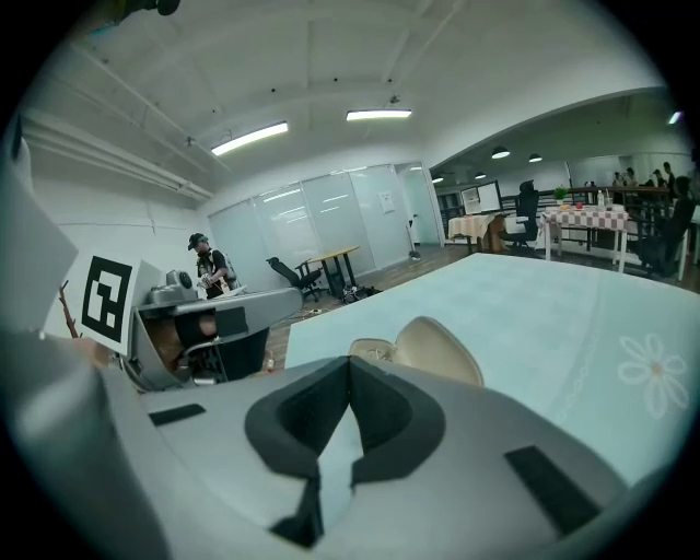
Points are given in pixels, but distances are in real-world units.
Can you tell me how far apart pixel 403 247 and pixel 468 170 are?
4133 mm

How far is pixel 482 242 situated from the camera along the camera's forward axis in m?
2.577

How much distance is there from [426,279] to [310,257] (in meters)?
3.011

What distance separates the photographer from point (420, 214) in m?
4.127

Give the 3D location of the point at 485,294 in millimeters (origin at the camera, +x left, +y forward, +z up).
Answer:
(-326, 330, -41)

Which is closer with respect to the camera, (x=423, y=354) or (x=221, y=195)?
(x=423, y=354)

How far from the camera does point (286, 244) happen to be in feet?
10.335

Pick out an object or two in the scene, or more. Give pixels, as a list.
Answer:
- glasses (373, 352)

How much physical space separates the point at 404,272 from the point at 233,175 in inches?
156.79

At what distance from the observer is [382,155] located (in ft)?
10.612

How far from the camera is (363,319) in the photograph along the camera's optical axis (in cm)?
40.3

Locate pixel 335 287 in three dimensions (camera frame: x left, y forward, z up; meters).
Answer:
(0.263, 2.970, -0.168)

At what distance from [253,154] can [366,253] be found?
324.0 cm

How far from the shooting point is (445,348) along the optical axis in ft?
0.618

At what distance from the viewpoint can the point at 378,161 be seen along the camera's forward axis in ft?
10.644

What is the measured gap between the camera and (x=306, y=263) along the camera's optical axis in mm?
2865

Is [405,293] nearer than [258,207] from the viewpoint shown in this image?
Yes

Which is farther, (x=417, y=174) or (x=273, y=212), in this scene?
(x=417, y=174)
